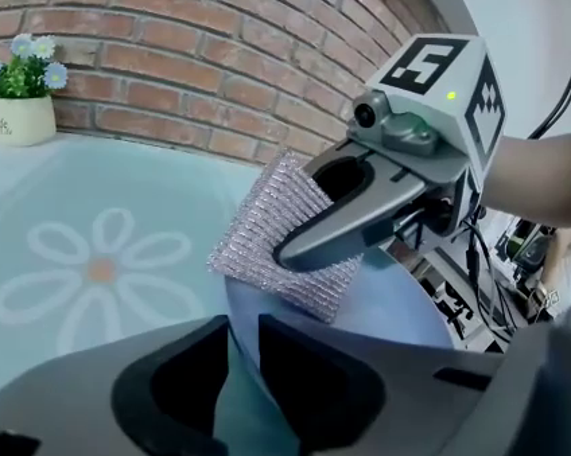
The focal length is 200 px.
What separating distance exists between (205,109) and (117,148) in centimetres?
18.6

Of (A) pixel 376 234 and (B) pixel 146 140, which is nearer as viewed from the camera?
(A) pixel 376 234

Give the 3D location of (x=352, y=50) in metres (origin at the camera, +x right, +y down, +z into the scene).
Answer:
(0.183, -0.420, 0.397)

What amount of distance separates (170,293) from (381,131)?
7.42 inches

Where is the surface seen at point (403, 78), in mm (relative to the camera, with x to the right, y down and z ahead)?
(85, -98, 114)

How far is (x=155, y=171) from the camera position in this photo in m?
0.252

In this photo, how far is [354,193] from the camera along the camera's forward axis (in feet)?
0.426

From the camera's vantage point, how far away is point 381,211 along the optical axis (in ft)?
0.376

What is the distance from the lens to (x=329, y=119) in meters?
0.488

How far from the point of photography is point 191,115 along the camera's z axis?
0.338 m

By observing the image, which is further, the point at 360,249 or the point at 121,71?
the point at 121,71

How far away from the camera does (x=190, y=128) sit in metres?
0.354

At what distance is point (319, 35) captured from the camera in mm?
346

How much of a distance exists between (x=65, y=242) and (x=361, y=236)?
0.216m

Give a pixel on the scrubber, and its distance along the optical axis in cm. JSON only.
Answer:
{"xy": [271, 233], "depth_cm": 12.8}

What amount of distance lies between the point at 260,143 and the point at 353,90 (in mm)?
285

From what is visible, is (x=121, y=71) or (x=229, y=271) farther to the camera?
(x=121, y=71)

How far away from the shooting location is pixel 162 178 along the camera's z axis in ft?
0.804

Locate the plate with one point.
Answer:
[400, 314]
